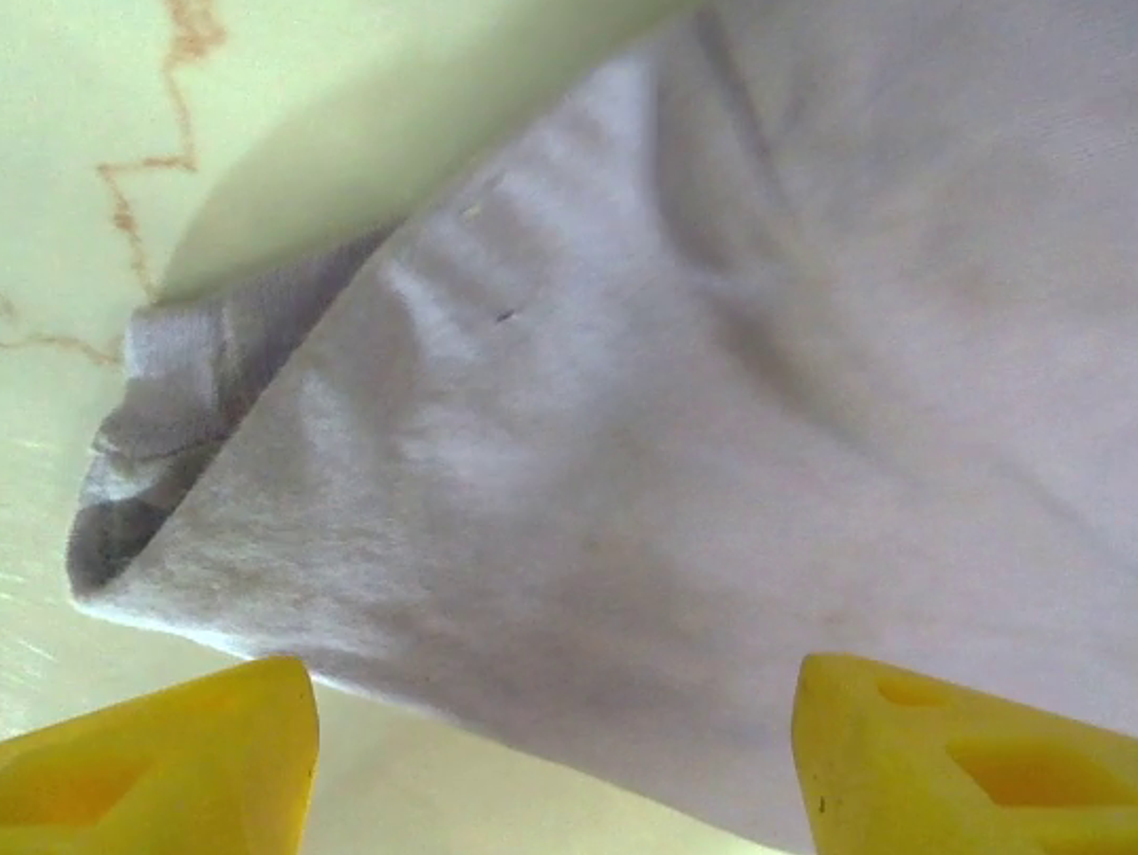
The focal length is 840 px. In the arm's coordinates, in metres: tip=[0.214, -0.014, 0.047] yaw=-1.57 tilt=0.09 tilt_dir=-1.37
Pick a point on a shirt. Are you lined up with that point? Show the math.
Shirt: at (476, 411)
Spot straight below the gripper: (532, 525)
Gap right in the picture ≈ -0.007 m
Gap up in the picture ≈ 0.021 m
Picture right, in the arm's axes = (cos(yaw), sin(yaw)) = (cos(-1.57), sin(-1.57)) = (0.001, -1.000)
Picture up, in the arm's axes = (-sin(yaw), cos(yaw)) = (1.000, 0.001)
Move = gap right × picture right + gap up × picture up = -0.007 × (0.001, -1.000) + 0.021 × (1.000, 0.001) = (0.021, 0.007) m
Target = tip + move = (0.214, -0.014) + (0.021, 0.007) = (0.235, -0.007) m
Length of the move = √(0.021² + 0.007²) = 0.022 m
Lined up (within 0.02 m)? 0.022 ≥ 0.02, so no
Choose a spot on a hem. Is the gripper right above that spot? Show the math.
Hem: at (519, 737)
Spot straight below the gripper: (532, 525)
Gap right in the picture ≈ -0.003 m
Gap up in the picture ≈ -0.044 m
Picture right, in the arm's axes = (cos(yaw), sin(yaw)) = (cos(-1.57), sin(-1.57)) = (0.001, -1.000)
Picture up, in the arm's axes = (-sin(yaw), cos(yaw)) = (1.000, 0.001)
Move = gap right × picture right + gap up × picture up = -0.003 × (0.001, -1.000) + (-0.044) × (1.000, 0.001) = (-0.044, 0.003) m
Target = tip + move = (0.214, -0.014) + (-0.044, 0.003) = (0.170, -0.011) m
Length of the move = √((-0.044)² + 0.003²) = 0.044 m
Lined up (within 0.02 m)? 0.044 ≥ 0.02, so no
